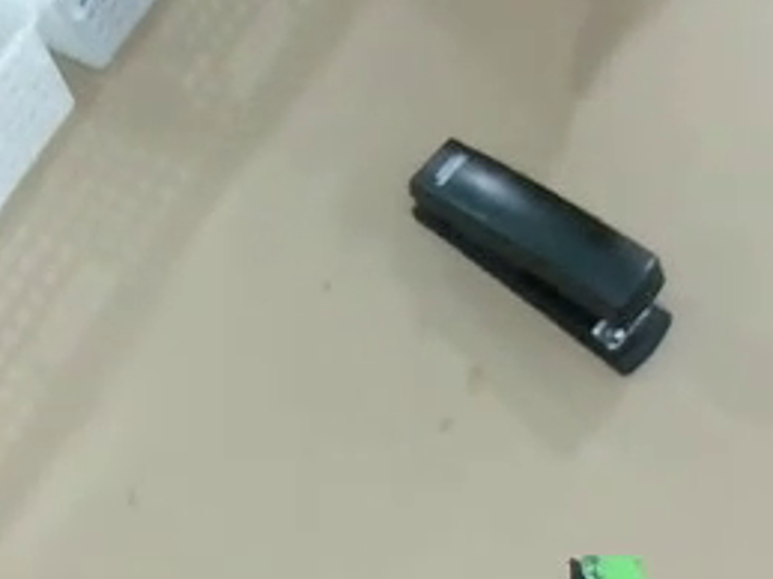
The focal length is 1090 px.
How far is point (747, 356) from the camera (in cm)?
42.7
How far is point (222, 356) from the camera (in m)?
0.466
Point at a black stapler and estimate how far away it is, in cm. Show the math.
Location: (538, 249)
Endpoints: (430, 156), (663, 333)
Size in the image = √((663 − 430)² + (333 − 156)²) = 293 px
Actual size ≈ 11.8 cm
Distance = focal length × actual size ÷ size in the image = 1090 × 11.8 ÷ 293 = 43.9 cm
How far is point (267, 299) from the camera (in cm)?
47.2
